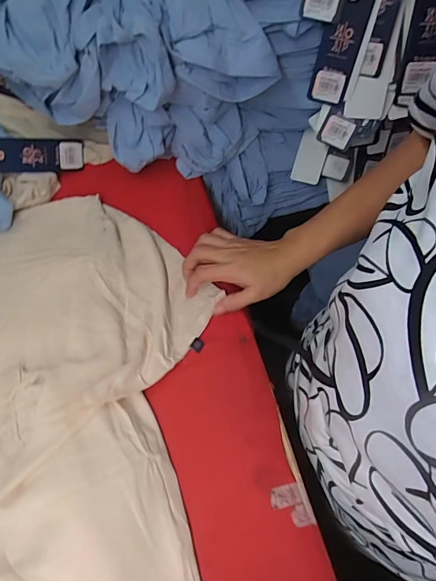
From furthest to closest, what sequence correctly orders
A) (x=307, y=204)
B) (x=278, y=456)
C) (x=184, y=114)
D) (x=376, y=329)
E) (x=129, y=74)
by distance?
(x=307, y=204) → (x=184, y=114) → (x=129, y=74) → (x=278, y=456) → (x=376, y=329)

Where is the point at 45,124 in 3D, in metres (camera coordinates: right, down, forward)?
(-0.251, -0.239, 0.580)

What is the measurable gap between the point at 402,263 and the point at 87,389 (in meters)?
0.308

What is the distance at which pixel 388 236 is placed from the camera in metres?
0.257

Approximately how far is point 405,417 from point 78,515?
0.287m

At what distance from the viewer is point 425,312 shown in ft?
0.751

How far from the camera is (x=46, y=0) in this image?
1.406ft

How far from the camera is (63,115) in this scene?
51.2 centimetres

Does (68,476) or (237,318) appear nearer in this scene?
(68,476)

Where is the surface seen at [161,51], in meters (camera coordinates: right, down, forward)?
(-0.061, -0.252, 0.432)

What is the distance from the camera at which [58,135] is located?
1.935 feet

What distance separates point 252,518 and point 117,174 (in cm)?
47.6

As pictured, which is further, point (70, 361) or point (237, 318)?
point (237, 318)

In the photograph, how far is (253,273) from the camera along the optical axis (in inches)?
18.06

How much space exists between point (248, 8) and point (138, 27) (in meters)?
0.121

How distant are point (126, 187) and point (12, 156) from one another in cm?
15.4

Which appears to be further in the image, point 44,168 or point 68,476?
point 44,168

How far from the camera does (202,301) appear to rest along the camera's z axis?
488 millimetres

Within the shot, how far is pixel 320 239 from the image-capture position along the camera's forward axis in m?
0.452

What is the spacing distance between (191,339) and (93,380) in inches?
4.69

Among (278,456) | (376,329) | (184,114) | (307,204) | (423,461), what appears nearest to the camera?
(423,461)

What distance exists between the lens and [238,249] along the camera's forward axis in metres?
0.471

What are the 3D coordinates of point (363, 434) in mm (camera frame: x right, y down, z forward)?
(101, 100, 273)
